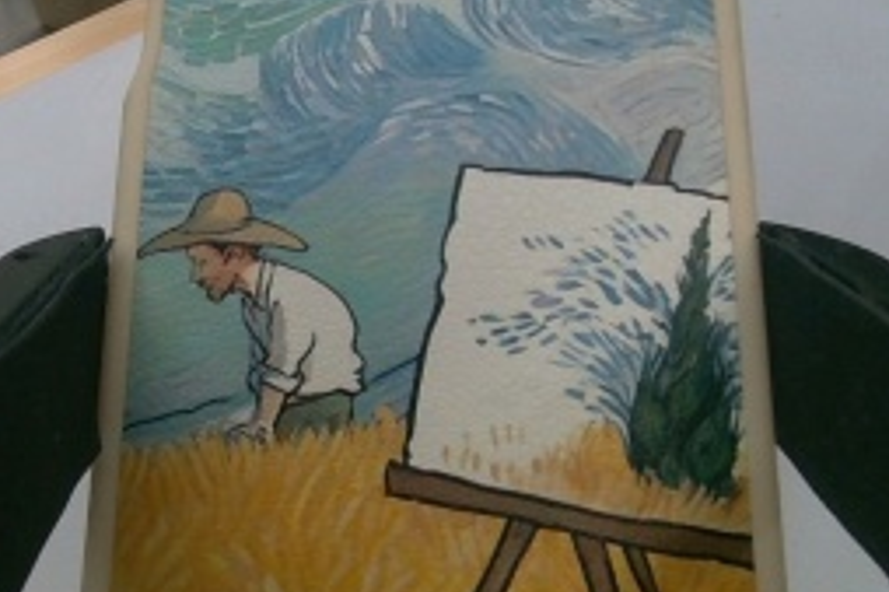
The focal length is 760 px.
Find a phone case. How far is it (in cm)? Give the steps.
Position in the image: (442, 439)
Opposite edges: (117, 218), (754, 218)
Size in pixels = 754 - 117 = 637 px
True size: about 7.1 cm
Distance = focal length * true size / size in pixels = 760 * 7.1 / 637 = 8.5 cm
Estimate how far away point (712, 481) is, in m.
0.078
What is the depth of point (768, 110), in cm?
30.6
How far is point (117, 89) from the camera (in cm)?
38.3
